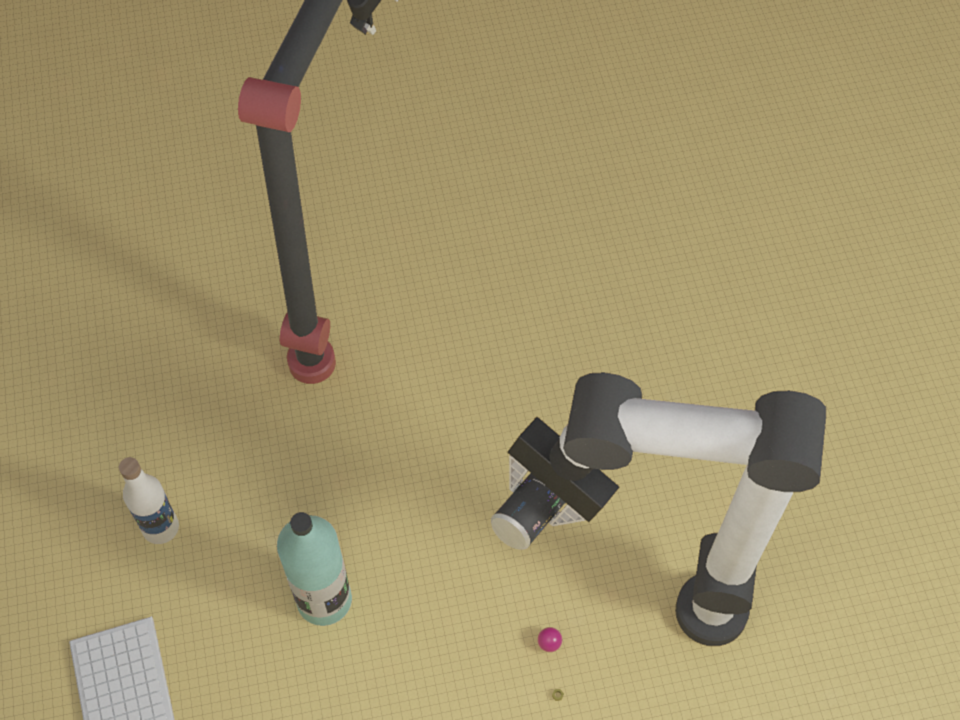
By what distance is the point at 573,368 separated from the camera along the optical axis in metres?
2.478

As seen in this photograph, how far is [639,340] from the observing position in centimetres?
250.4

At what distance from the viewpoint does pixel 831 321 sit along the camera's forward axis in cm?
251.9

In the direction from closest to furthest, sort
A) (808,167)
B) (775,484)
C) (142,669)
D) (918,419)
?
(775,484) < (142,669) < (918,419) < (808,167)

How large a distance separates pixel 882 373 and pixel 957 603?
418mm

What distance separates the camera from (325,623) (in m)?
2.247

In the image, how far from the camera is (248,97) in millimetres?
1920

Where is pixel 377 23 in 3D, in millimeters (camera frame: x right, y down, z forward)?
(-204, -670, 2869)

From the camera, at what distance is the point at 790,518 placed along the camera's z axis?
2337 mm

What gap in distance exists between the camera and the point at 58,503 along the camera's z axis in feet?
7.755

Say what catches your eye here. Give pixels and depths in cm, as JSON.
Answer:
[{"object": "can", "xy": [525, 513], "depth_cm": 199.0}, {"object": "bottle", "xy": [314, 569], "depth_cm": 205.3}]

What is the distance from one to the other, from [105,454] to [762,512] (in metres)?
1.141

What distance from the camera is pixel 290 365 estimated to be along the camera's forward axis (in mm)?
2449

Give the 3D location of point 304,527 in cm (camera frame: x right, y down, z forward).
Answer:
(-24.4, 23.3, 200.3)

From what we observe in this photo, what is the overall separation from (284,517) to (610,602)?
21.44 inches

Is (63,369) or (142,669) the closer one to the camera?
(142,669)

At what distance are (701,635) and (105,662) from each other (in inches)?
36.06

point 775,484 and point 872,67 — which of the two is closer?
point 775,484
